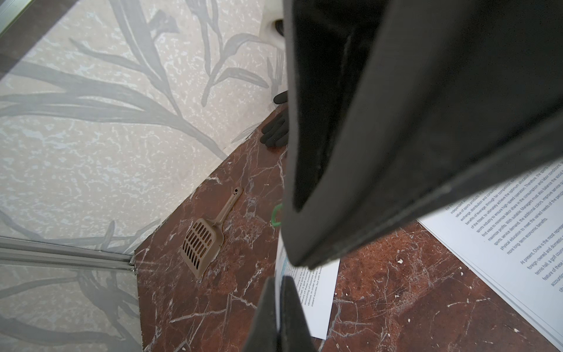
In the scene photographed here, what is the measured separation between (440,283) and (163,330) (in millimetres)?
491

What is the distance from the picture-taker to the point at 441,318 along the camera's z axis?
0.237 m

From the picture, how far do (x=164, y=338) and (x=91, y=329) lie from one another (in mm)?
173

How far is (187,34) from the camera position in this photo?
1.205 feet

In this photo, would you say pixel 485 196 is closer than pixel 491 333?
No

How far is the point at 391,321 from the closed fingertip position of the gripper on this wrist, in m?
0.249

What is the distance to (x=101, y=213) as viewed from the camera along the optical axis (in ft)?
1.512

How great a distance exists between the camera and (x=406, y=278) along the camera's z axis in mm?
266

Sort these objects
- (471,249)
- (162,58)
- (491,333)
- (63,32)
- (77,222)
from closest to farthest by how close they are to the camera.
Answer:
(491,333) < (471,249) < (63,32) < (162,58) < (77,222)

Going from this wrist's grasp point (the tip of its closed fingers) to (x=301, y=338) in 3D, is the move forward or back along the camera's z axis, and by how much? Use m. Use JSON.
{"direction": "back", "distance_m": 0.035}

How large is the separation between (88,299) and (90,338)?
0.254ft

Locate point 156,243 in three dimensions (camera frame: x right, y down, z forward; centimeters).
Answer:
(-32.5, 16.8, 51.5)

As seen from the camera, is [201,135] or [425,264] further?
[201,135]

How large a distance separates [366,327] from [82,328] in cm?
55.2

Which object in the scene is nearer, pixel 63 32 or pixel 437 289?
pixel 437 289

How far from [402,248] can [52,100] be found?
1.923 ft

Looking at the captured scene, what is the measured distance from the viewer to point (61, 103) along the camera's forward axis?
32.8 cm

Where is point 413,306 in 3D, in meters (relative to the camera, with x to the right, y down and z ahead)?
(0.169, 0.158, 0.252)

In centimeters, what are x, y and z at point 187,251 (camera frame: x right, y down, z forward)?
(-20.5, 15.7, 43.4)

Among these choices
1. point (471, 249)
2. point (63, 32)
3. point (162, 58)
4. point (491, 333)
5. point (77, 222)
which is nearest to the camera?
point (491, 333)

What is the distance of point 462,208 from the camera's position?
270 mm

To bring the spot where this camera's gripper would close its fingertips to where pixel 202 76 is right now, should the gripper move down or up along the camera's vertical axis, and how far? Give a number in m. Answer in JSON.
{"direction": "up", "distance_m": 0.246}

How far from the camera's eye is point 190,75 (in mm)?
407

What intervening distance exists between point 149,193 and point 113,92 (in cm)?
23.3

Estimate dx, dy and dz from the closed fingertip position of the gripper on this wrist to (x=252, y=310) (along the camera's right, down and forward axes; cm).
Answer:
(-4.9, 16.7, 24.3)

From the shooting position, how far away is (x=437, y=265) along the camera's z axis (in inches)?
10.14

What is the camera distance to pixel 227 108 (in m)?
0.486
